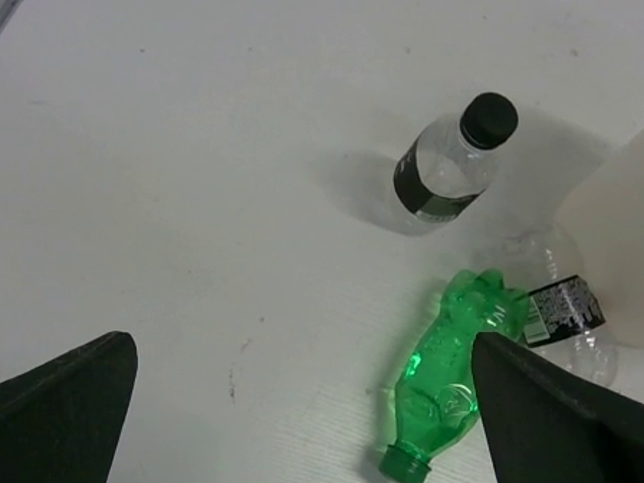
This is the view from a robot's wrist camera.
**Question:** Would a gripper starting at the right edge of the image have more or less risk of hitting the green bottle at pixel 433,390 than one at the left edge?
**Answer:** more

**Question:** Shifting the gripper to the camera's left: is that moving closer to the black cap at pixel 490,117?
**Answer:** no

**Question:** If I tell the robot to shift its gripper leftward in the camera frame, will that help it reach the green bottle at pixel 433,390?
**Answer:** no

